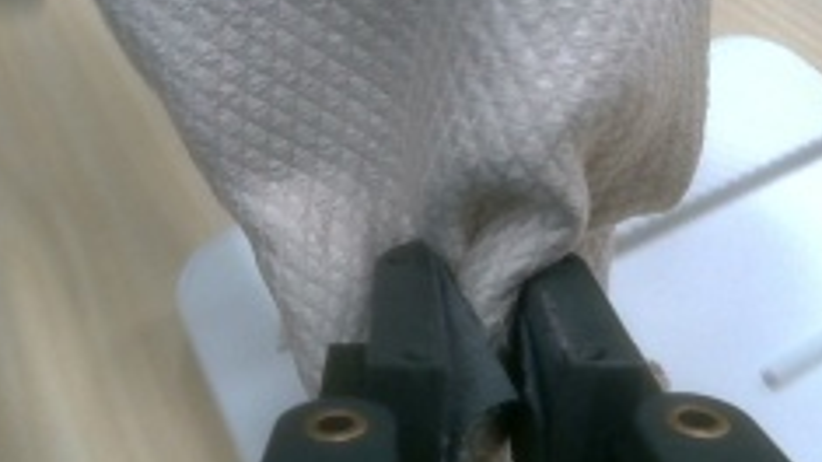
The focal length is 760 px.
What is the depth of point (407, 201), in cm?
9.2
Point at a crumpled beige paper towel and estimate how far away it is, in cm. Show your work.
Location: (435, 26)
Edges: (169, 110), (701, 110)
Size in the image = 701 - 169 = 532 px
Real size ≈ 6.4 cm
Distance = focal length * real size / size in the image = 760 * 6.4 / 532 = 9.1 cm
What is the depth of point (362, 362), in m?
0.081
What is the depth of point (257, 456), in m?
0.123
